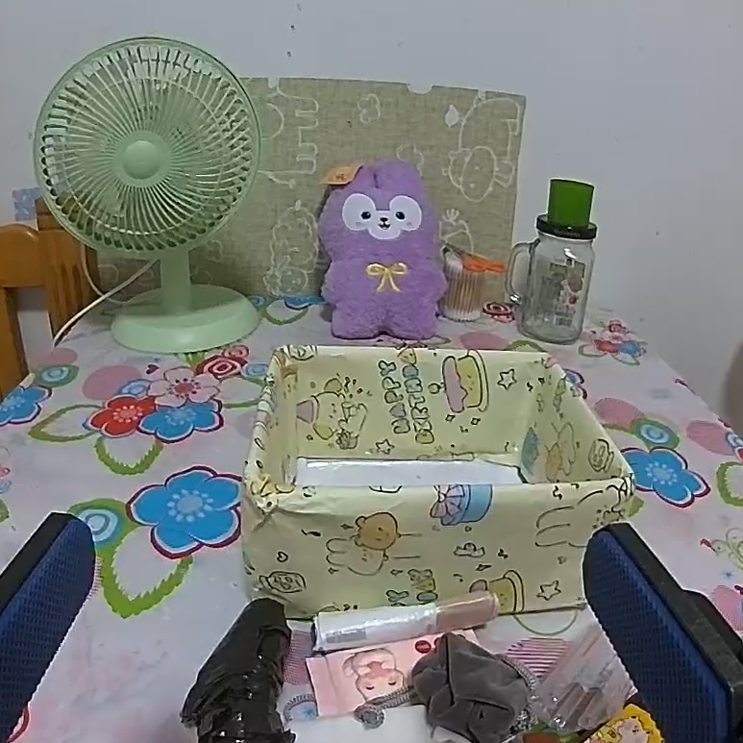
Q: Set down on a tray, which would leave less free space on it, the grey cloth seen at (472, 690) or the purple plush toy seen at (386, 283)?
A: The purple plush toy
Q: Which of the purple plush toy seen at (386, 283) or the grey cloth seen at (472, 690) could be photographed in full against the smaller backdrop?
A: The grey cloth
